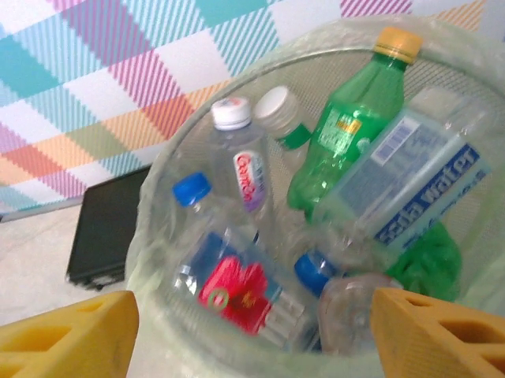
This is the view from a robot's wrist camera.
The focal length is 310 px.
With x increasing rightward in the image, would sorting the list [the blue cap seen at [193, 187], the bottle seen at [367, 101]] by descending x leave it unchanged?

no

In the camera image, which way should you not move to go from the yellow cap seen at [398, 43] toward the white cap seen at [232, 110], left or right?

right

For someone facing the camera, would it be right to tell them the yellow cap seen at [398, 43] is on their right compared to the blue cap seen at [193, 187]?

no

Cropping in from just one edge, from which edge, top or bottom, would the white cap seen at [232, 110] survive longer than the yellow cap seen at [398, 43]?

top

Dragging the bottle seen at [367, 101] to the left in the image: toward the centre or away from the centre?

toward the centre

